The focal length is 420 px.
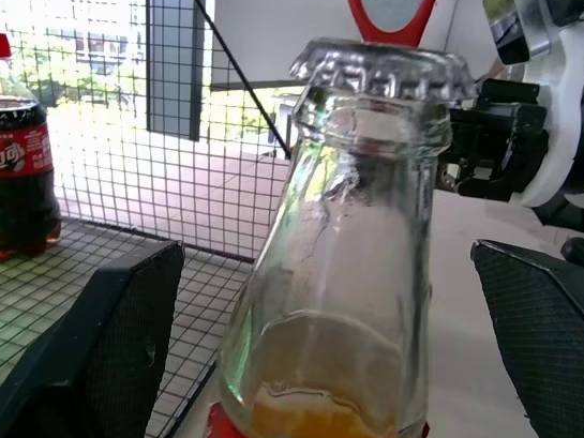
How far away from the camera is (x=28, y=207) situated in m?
0.302

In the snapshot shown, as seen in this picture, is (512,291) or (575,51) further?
(575,51)

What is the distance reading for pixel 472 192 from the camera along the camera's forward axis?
20.1 cm

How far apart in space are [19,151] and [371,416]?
29.3 centimetres

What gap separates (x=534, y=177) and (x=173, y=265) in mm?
168

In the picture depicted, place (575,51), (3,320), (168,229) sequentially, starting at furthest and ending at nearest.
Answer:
(168,229), (3,320), (575,51)

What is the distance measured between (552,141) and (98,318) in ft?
0.624

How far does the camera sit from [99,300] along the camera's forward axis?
0.214ft

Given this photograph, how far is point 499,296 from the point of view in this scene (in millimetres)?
86

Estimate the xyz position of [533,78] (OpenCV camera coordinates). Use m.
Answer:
(0.110, -0.064, 0.193)

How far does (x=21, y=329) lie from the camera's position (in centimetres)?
24.9

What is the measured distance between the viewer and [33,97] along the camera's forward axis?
0.957 feet

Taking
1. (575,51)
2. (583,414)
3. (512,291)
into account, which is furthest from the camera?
(575,51)

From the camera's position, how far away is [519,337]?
7.8cm

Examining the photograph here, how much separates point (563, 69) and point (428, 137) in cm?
13.9

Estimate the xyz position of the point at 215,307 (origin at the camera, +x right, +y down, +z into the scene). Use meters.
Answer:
(-0.047, 0.055, 0.263)

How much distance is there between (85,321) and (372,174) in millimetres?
57

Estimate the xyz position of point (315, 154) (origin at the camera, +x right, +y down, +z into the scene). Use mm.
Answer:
(5, -13, 88)

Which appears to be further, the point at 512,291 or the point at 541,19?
the point at 541,19

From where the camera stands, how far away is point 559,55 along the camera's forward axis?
178mm

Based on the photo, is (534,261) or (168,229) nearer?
(534,261)

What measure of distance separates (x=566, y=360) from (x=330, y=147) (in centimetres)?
5.4

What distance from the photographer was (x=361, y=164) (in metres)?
0.084
